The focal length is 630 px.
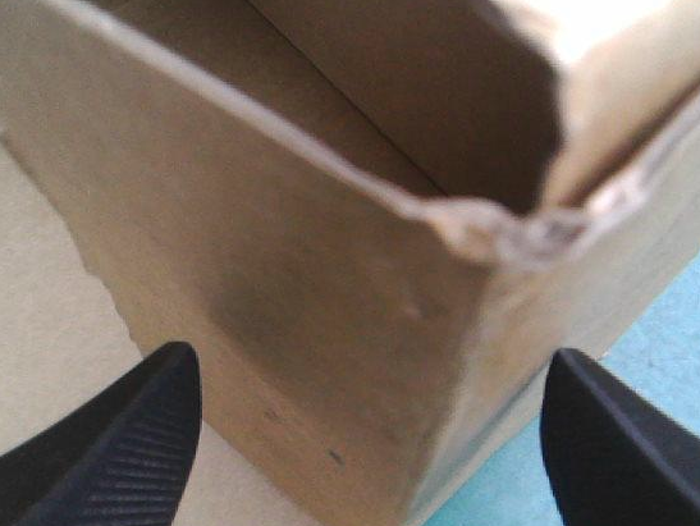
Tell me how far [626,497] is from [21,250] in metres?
0.240

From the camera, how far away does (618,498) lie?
92 millimetres

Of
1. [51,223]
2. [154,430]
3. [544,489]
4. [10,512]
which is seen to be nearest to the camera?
[10,512]

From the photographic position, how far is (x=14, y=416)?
9.10 inches

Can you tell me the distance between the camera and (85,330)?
0.242 meters

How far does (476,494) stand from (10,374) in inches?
6.67

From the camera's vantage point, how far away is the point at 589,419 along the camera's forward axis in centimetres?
10.1

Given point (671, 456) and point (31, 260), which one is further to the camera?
point (31, 260)

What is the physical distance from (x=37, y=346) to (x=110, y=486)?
175 mm

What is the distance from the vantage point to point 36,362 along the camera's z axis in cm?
23.8

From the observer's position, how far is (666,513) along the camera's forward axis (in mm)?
78

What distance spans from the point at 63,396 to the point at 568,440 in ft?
0.612

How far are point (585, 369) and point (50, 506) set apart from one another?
82 millimetres

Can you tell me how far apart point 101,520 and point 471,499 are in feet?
0.487

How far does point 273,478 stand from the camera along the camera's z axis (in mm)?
205

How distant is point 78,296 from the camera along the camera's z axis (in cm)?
24.7

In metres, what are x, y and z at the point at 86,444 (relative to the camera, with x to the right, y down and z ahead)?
(-0.034, 0.023, 0.084)

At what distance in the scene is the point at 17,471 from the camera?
0.078 m

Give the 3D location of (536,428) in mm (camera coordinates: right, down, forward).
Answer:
(62, 55, 214)

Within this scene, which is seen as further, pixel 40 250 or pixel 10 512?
pixel 40 250

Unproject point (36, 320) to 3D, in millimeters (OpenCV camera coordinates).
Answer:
(-118, 21, 244)

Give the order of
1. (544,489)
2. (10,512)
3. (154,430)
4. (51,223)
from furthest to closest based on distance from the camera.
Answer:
(51,223) → (544,489) → (154,430) → (10,512)

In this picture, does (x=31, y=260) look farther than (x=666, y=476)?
Yes
